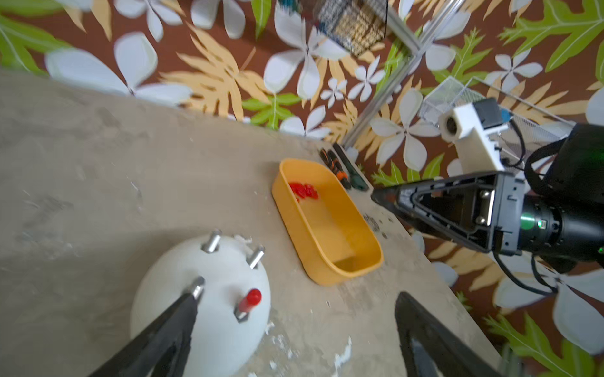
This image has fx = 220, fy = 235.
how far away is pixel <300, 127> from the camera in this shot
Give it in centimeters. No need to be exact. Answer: Looks like 75 centimeters.
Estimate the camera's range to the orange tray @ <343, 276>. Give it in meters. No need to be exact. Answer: Its depth is about 0.33 meters.
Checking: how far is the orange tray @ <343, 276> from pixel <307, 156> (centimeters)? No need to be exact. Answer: It's about 39 centimeters.
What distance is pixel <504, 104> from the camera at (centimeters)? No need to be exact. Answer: It's 57 centimeters away.
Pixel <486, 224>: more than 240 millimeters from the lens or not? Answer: Nope.
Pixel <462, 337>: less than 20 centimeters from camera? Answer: Nope.
